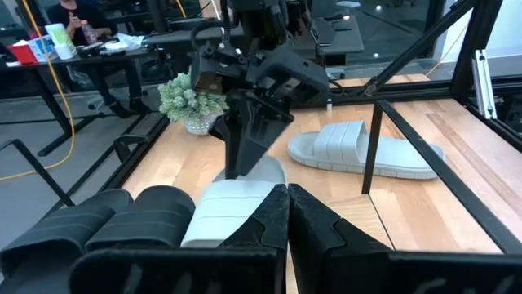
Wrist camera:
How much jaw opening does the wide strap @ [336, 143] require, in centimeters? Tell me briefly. The estimated width of the wide strap @ [336, 143] is 7 centimeters.
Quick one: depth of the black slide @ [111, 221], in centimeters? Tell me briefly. The depth of the black slide @ [111, 221] is 29 centimeters.
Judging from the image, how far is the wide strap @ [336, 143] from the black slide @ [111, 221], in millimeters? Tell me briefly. Taking depth into account, the wide strap @ [336, 143] and the black slide @ [111, 221] are 341 millimeters apart.
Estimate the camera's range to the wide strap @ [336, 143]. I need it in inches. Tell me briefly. Relative to the camera, the wide strap @ [336, 143] sits at a depth of 18 inches.
